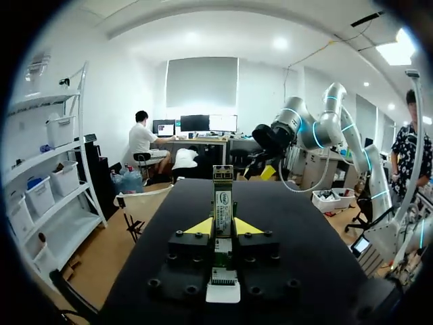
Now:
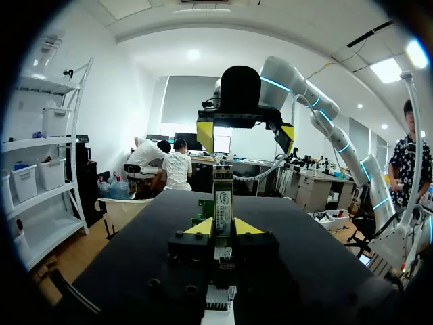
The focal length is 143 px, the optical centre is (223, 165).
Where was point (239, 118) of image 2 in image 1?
moved
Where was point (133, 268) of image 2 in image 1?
[162, 258]
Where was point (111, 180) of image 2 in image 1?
[123, 171]
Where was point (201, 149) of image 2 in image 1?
[208, 129]
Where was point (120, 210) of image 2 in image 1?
[138, 202]
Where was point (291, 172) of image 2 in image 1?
[299, 149]
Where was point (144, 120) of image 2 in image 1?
[149, 106]
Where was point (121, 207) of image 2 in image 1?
[139, 200]
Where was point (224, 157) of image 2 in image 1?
[231, 136]
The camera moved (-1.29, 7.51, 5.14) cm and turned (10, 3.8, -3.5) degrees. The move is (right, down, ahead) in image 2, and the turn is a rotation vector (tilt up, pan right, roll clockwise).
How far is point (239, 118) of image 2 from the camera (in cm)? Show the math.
Match in image 1: it moved, so can't triangulate
Depth by eye ≈ 22.9 cm
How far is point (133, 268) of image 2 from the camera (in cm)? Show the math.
Match in image 1: (162, 258)
Lens distortion: too large to triangulate
Depth by eye ≈ 19.1 cm
